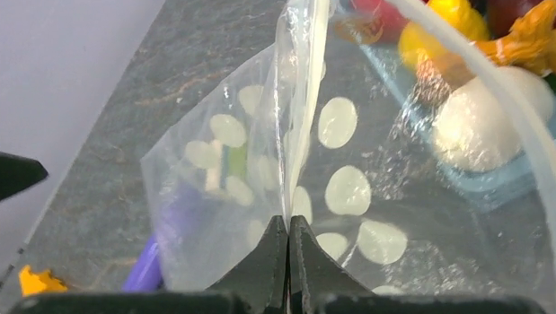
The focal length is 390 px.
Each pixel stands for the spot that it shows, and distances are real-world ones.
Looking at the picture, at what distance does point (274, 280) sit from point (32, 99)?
28.33 inches

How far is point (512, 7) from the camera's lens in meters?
0.296

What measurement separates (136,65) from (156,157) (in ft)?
0.785

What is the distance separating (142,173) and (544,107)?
470 mm

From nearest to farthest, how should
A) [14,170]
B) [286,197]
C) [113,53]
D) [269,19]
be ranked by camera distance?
[286,197]
[14,170]
[269,19]
[113,53]

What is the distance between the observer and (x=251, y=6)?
592 mm

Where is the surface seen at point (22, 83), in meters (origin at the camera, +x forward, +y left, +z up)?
(0.651, 0.414, 0.118)

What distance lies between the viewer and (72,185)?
62.3 centimetres

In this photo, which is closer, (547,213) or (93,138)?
(547,213)

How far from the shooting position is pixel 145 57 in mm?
683

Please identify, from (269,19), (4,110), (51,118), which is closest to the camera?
(269,19)

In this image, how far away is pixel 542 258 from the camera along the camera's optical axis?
252mm

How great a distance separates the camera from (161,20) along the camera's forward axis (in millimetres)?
715

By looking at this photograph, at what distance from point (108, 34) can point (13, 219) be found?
1.208ft

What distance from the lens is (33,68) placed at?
25.99 inches

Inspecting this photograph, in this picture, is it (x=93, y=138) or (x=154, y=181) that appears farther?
(x=93, y=138)

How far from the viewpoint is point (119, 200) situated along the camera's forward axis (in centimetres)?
54.3

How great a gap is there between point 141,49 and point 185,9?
10.6 centimetres

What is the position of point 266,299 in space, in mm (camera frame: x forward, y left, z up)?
(72, 2, -27)

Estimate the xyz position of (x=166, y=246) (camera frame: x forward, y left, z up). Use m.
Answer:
(0.421, 0.120, -0.097)

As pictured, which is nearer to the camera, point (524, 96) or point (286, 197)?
point (286, 197)

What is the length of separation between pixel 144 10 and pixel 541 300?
796 mm

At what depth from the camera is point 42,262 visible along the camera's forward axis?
1.877ft
